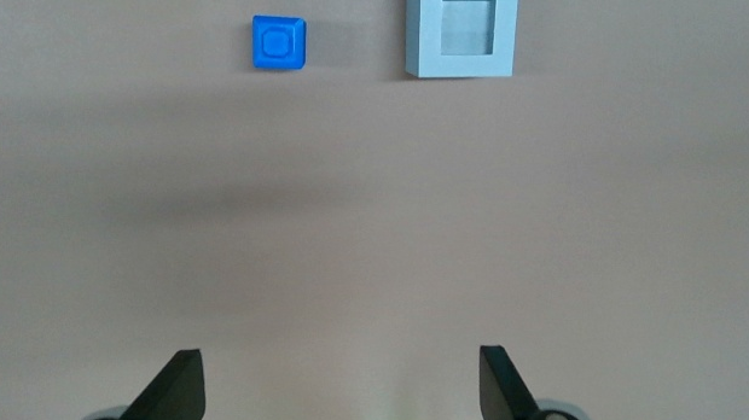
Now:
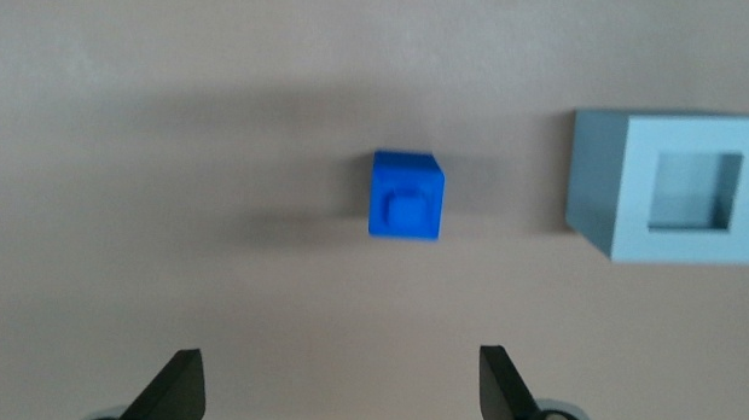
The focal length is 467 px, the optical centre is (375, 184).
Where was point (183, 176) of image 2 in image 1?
[114, 44]
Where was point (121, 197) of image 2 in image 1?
[65, 62]
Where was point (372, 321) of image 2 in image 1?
[271, 153]
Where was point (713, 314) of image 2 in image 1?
[514, 136]
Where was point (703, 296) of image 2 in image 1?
[506, 123]
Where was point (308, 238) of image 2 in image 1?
[217, 90]
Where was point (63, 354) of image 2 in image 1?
[27, 196]
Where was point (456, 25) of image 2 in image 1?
out of view
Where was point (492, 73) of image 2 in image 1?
out of view
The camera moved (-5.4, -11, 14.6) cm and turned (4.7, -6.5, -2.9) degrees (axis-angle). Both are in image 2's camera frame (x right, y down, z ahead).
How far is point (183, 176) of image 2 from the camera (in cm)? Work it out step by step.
In image 1: (114, 44)
Lens distortion: small
Without the rotation = (114, 44) rotated by (-4.7, 6.5, 2.9) degrees = (190, 80)
Parallax in y = 80 - 176 = -96 px
Pixels from centre = 80 - 184 = -104 px
Depth = (focal length · move down - pixels from centre · move ahead) / parallax = (467 · (-11) - (-104) · 14.6) / (-96) = (-5137 - (-1518.4)) / (-96) = -3618.6 / (-96) = 37.7 cm
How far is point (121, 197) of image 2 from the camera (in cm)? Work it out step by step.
In image 1: (65, 62)
Lens distortion: small
Without the rotation = (65, 62) rotated by (-4.7, 6.5, 2.9) degrees = (146, 96)
Parallax in y = 96 - 197 = -101 px
Pixels from centre = 96 - 184 = -88 px
Depth = (focal length · move down - pixels from centre · move ahead) / parallax = (467 · (-11) - (-88) · 14.6) / (-101) = (-5137 - (-1284.8)) / (-101) = -3852.2 / (-101) = 38.1 cm
